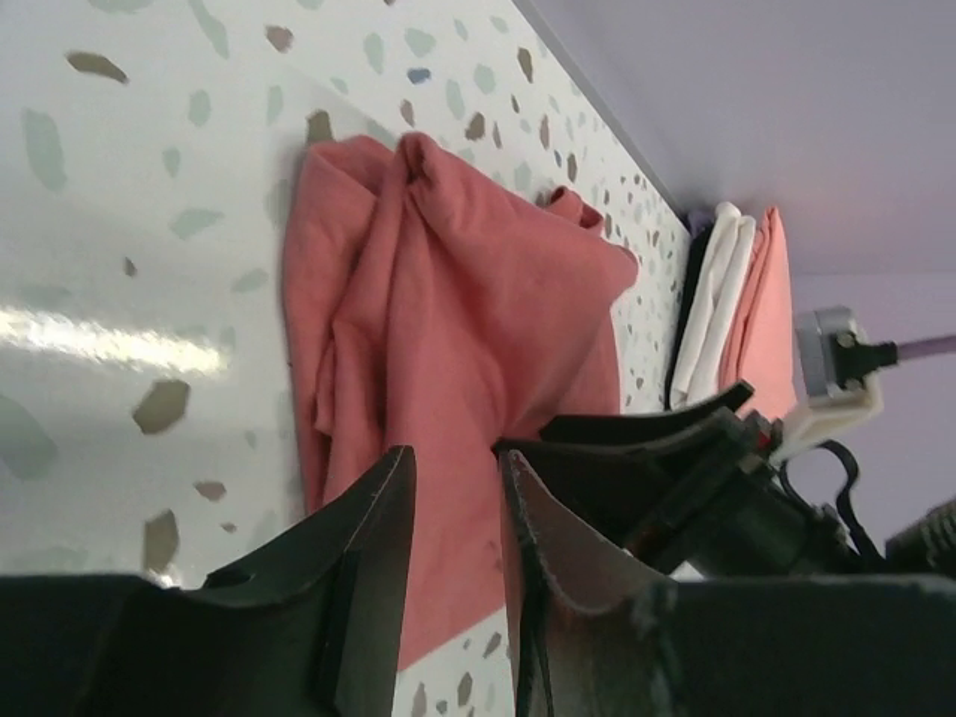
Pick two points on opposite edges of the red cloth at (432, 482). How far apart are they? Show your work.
Physical size ≈ 20.9 cm
Edges: (409, 663), (472, 169)
Size in pixels = √((472 − 409)² + (663 − 169)²) = 498 px
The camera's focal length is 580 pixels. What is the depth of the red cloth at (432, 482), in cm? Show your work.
Depth = focal length × physical size ÷ size in pixels = 580 × 20.9 ÷ 498 = 24.3 cm
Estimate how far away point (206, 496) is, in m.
0.189
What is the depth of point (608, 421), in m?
0.333
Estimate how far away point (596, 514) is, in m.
0.266
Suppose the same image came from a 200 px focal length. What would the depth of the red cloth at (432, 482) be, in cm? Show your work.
Depth = focal length × physical size ÷ size in pixels = 200 × 20.9 ÷ 498 = 8.4 cm
